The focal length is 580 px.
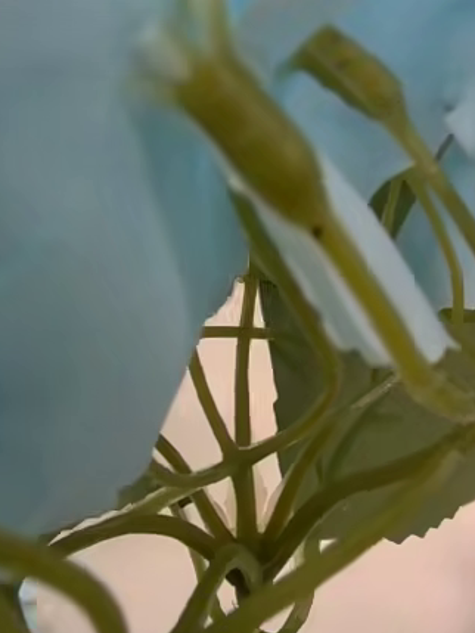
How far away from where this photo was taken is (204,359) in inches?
13.48

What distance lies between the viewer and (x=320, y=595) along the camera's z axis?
0.958 ft

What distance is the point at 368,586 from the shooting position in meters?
0.290

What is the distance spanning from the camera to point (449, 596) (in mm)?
281

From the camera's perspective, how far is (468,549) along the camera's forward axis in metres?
0.287

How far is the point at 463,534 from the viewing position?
29.0 cm

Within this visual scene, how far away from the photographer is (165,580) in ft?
1.011
